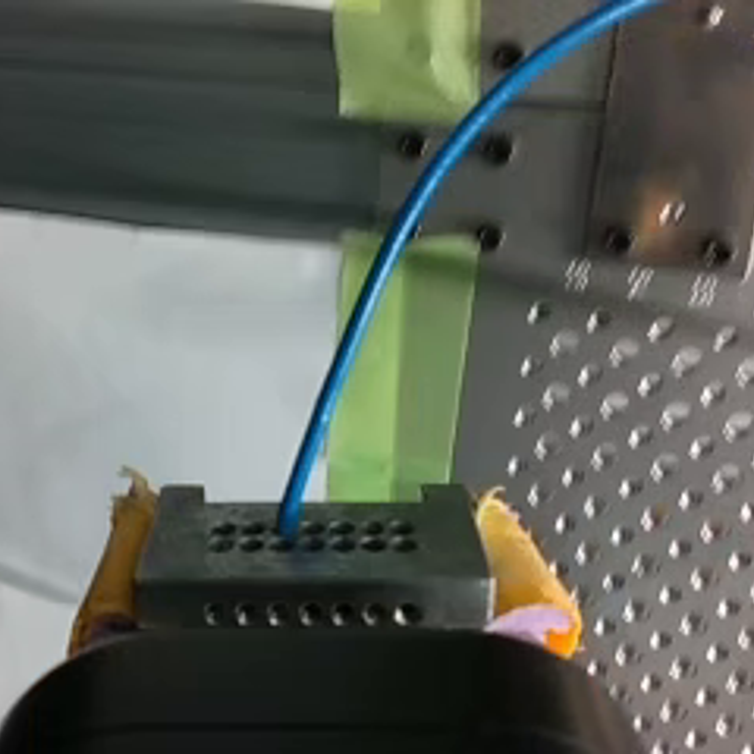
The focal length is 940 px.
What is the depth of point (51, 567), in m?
0.47
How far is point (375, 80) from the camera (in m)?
0.33
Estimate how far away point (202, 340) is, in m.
0.39
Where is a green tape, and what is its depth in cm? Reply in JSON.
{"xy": [406, 39], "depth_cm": 31.5}
